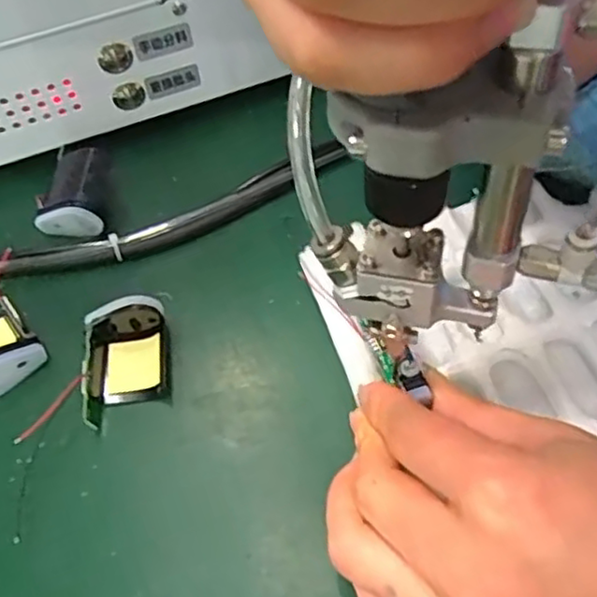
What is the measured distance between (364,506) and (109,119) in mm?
253

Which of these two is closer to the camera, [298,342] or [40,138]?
[298,342]

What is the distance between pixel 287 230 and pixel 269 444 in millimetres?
114

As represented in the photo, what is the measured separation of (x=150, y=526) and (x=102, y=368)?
0.075 meters

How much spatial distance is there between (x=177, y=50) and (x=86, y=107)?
0.189 ft

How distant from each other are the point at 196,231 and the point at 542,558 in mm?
225

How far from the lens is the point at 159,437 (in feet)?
0.944

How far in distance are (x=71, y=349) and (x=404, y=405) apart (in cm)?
16.8

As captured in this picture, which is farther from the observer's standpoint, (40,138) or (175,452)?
(40,138)

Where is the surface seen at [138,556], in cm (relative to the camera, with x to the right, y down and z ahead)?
(-6.1, 9.9, 26.1)

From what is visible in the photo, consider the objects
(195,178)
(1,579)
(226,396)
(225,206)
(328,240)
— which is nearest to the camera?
(328,240)

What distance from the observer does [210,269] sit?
338 mm

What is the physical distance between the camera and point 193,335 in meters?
0.316

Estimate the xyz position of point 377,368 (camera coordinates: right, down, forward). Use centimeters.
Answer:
(3.1, 2.7, 26.1)

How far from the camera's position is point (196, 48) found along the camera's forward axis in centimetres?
34.8

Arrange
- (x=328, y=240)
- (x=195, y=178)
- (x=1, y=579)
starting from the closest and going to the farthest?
(x=328, y=240)
(x=1, y=579)
(x=195, y=178)

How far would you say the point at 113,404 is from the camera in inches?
11.60

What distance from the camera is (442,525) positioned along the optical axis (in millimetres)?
200

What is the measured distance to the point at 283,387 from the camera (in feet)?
0.983

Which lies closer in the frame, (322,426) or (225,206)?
(322,426)

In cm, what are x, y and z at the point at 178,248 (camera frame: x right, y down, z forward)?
(-6.2, -2.6, 34.2)

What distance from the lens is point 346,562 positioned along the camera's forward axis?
0.716ft

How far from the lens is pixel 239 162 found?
405 millimetres
